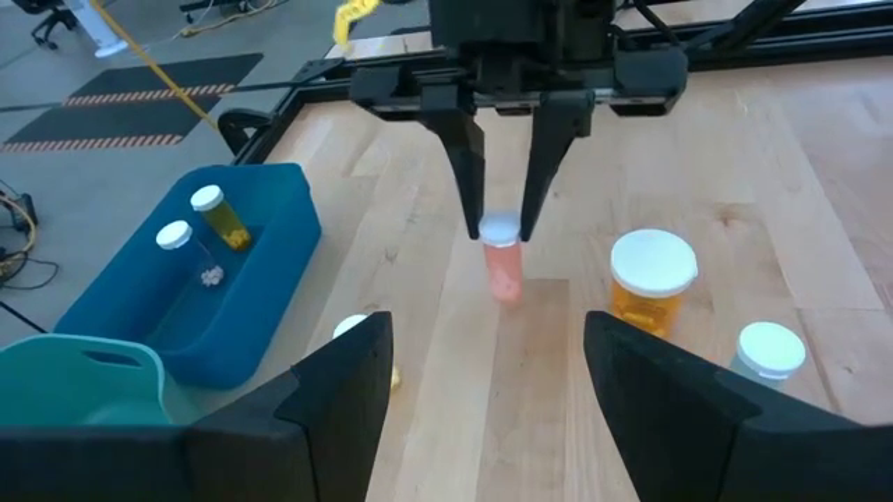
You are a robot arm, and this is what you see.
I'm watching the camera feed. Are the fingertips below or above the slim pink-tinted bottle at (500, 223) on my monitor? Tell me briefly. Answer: In the picture, the fingertips are below the slim pink-tinted bottle at (500, 223).
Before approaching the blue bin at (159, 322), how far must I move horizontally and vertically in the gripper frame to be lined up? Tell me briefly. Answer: The gripper should go 25.7 centimeters left and 12.8 centimeters down.
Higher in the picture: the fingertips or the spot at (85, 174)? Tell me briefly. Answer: The spot at (85, 174) is higher in the picture.
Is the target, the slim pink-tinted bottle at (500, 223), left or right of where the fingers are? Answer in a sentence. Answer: In the photo, the slim pink-tinted bottle at (500, 223) is found to the right of the gripper.
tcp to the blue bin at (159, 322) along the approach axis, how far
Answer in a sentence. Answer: The gripper's remaining advance to be level with the blue bin at (159, 322) is 24.0 centimeters.
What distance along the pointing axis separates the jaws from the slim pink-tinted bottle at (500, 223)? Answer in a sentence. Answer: The approach depth from the fingertips to the slim pink-tinted bottle at (500, 223) is about 15.8 centimeters.
